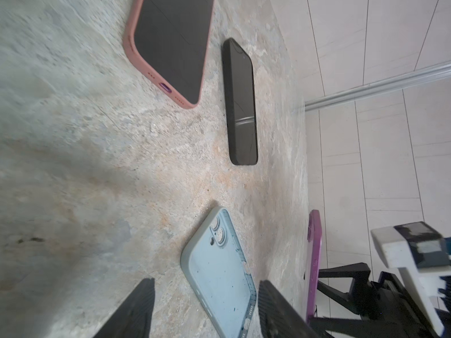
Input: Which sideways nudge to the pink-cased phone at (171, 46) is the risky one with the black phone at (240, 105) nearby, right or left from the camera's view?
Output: Right
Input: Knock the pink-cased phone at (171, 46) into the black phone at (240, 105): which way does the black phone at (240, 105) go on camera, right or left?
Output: Right
